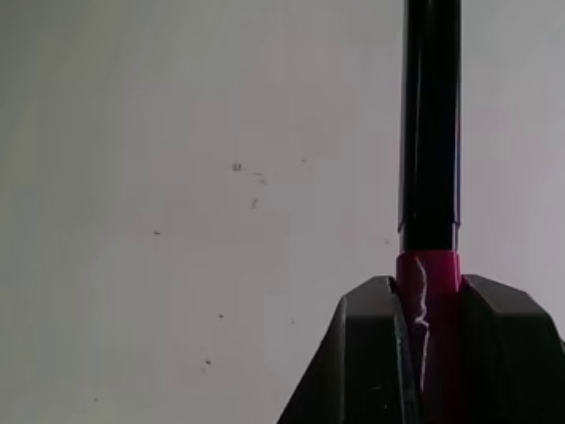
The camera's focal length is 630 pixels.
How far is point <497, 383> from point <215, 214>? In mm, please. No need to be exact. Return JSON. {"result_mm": 100}
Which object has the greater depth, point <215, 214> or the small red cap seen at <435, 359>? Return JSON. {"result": "point <215, 214>"}
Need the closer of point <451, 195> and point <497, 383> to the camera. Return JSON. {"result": "point <497, 383>"}
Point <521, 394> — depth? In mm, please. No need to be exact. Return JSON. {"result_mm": 64}
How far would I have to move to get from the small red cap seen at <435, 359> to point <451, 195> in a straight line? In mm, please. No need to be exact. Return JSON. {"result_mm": 26}
